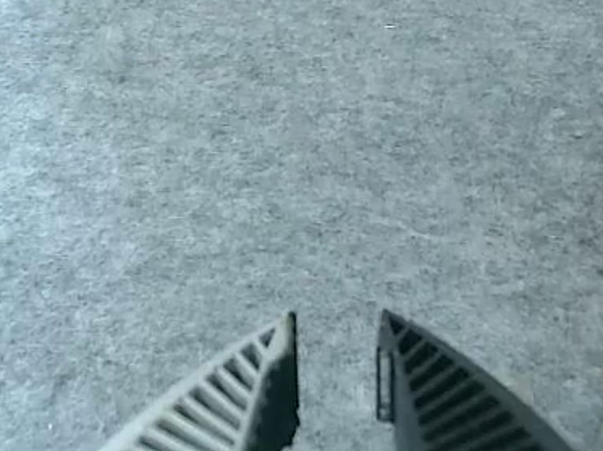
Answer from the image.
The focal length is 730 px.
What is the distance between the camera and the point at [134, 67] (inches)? Its depth is about 13.5 in.
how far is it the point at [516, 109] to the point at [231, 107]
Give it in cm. Just about 12.4 cm.
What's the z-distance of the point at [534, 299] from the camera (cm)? It's 25.1 cm away.
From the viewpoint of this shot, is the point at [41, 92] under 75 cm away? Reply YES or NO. YES.
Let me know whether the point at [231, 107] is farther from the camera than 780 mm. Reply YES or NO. NO.
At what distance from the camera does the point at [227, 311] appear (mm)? The point at [227, 311] sits about 255 mm away.
